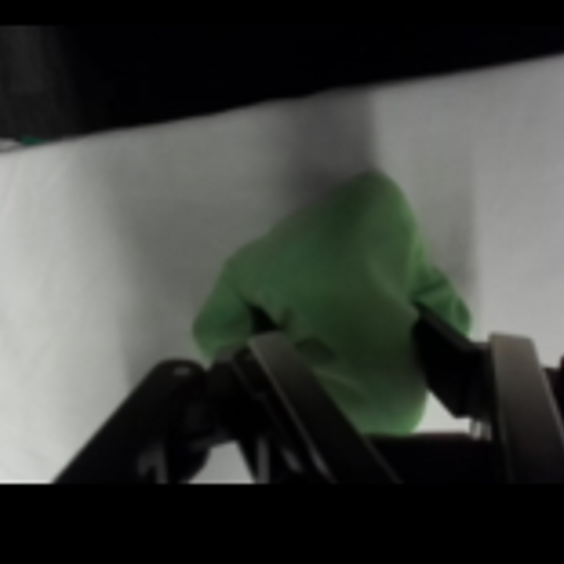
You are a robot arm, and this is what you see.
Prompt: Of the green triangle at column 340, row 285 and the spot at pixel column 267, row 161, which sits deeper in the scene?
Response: spot at pixel column 267, row 161

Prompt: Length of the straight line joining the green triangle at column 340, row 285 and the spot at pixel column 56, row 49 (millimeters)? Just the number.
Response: 1128

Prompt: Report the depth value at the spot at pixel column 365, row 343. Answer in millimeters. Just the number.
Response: 131

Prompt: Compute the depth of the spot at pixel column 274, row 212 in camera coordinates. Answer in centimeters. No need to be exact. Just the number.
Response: 17

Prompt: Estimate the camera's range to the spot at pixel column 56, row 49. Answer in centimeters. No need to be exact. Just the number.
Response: 96

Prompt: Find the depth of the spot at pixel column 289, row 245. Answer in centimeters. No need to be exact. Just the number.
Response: 14

